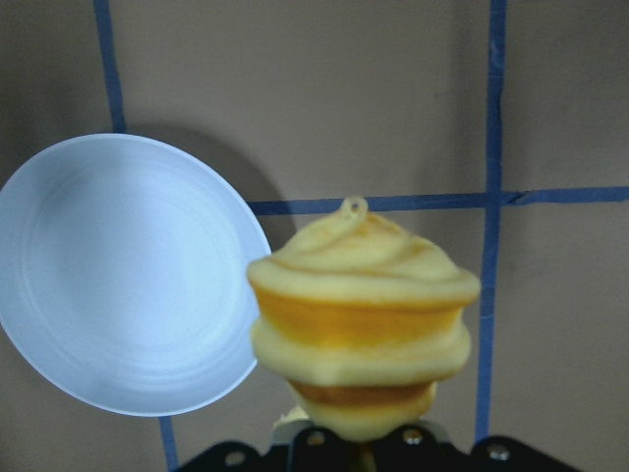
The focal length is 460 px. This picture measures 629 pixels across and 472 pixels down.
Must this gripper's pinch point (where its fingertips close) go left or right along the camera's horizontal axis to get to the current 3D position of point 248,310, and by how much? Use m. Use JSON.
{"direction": "left", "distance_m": 0.060}

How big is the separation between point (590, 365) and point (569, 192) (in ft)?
0.429

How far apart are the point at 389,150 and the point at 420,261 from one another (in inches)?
6.52

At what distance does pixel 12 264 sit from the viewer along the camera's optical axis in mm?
316

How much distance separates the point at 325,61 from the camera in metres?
0.286

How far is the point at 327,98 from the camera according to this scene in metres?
0.292

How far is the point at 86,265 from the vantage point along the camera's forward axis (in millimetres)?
328

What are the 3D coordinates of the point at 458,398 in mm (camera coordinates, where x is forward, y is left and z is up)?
(343, -107, -122)

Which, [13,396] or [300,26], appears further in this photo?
[13,396]

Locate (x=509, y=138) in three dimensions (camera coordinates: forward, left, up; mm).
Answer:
(292, -123, 62)

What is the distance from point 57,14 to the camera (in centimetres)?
28.7

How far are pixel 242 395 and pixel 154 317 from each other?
0.297 feet

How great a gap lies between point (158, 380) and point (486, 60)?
31.6 centimetres

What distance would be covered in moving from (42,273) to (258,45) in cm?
22.2

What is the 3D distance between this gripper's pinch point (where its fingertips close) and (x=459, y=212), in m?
0.184

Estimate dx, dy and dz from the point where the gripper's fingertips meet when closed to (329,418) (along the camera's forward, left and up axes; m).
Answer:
(-0.035, 0.008, 0.008)

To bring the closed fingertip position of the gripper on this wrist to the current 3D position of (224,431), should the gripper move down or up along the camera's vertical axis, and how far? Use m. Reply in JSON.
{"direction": "down", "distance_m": 0.098}

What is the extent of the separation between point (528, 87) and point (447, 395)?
8.79 inches

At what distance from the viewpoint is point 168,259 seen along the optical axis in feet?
1.065

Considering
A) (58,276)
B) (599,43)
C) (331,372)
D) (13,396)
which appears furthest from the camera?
(13,396)

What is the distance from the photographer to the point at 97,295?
33.5 cm

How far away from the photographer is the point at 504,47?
0.911 feet

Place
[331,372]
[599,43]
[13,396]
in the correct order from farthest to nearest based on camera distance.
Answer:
[13,396]
[599,43]
[331,372]

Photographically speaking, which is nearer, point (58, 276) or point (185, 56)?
point (185, 56)

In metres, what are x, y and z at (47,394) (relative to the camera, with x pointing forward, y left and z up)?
(0.365, 0.216, -0.127)

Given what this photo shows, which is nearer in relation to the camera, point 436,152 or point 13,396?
point 436,152

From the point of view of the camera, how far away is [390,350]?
13.6 centimetres
